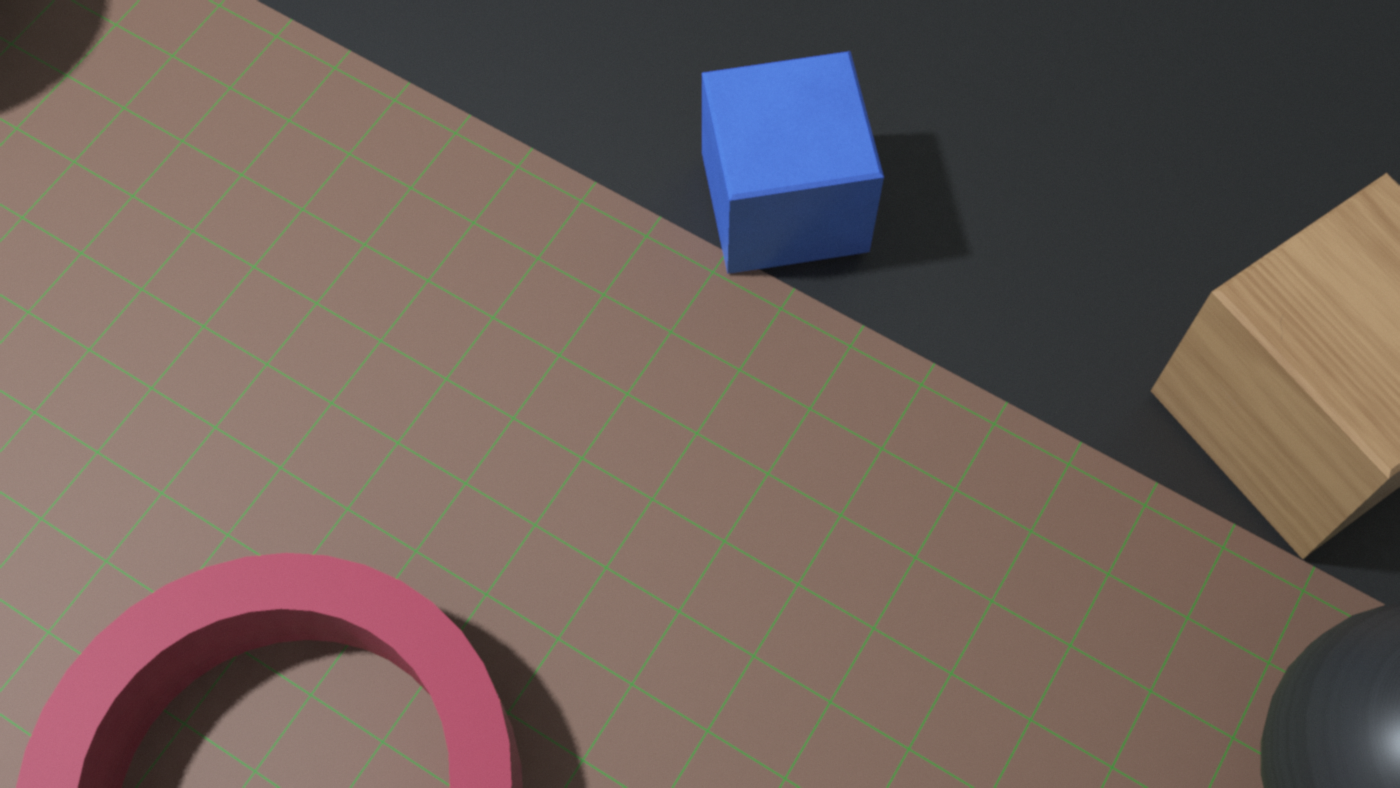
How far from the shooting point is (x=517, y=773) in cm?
33.6

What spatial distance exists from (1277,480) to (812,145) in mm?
131

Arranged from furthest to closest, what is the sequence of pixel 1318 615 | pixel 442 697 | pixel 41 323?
pixel 41 323, pixel 1318 615, pixel 442 697

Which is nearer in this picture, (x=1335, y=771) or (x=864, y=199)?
(x=1335, y=771)

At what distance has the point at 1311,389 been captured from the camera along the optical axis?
1.072 feet

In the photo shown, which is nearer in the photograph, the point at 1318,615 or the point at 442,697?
the point at 442,697

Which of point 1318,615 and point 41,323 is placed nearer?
point 1318,615

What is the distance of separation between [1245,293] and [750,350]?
0.117m

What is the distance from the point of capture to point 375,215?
40.6 cm

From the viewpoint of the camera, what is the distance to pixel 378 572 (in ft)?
1.115

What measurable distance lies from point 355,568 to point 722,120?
13.4cm

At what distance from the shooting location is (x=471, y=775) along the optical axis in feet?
1.055

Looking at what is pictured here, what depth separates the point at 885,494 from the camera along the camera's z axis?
0.373 m

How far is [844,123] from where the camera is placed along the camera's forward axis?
0.373m

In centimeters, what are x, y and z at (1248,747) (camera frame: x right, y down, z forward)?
(12.1, 7.8, 34.8)

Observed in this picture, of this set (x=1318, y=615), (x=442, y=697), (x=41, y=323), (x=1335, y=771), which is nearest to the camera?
(x=1335, y=771)

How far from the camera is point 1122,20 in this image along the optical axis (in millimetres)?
433

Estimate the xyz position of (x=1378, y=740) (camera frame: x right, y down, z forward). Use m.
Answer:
(0.125, 0.064, 0.290)

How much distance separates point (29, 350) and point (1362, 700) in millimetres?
313

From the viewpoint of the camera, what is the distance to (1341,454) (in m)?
0.329

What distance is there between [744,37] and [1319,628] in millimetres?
211

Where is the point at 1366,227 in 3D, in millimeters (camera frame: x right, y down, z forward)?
(145, -36, 343)

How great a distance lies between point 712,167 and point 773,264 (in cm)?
2.9
